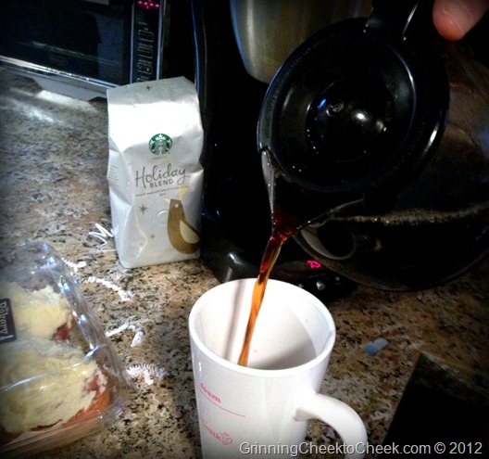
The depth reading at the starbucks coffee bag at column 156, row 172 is 0.872 m.
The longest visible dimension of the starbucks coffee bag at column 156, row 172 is 0.195 m.
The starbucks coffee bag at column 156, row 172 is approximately 0.101 m in width.
